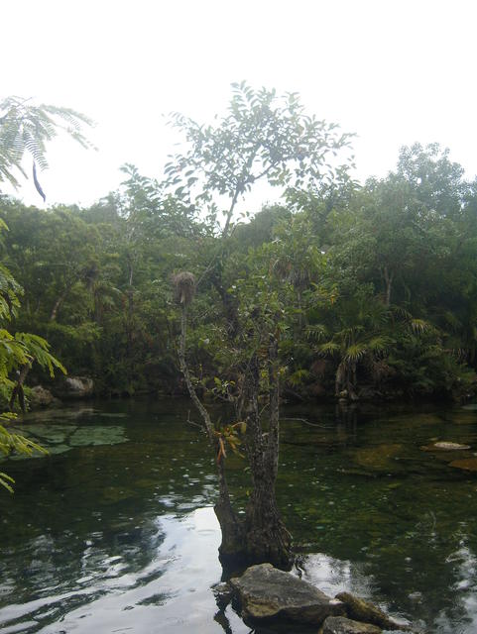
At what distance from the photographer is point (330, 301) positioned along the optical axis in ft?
27.4

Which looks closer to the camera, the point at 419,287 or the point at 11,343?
the point at 11,343

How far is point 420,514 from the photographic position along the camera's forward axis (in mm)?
9625

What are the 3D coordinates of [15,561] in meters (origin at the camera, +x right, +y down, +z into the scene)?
(-3.15, 3.45, 7.77)

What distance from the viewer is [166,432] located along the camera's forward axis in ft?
65.1

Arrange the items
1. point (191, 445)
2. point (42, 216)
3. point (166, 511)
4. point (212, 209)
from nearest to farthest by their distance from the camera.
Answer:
point (212, 209)
point (166, 511)
point (191, 445)
point (42, 216)

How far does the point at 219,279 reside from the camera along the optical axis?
874 cm

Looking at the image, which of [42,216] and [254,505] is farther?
[42,216]

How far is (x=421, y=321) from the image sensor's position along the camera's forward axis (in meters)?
29.3

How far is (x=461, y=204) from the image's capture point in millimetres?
37938

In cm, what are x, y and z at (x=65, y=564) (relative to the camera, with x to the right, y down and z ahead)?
(-239, 342, 763)

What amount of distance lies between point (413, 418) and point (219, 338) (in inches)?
650

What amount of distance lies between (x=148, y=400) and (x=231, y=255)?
83.9ft

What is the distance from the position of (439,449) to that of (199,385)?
9.97 m

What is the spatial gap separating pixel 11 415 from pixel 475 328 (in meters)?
30.3

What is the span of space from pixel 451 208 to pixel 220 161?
32.0 metres

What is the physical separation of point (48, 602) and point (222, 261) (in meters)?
5.11

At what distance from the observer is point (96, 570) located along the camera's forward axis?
7.41 m

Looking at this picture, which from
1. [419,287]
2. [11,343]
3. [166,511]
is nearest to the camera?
[11,343]

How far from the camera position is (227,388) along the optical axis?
7848 millimetres

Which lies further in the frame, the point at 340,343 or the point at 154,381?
the point at 154,381

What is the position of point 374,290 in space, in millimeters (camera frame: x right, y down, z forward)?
(7884, -1525, 32000)

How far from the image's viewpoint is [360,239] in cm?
2750
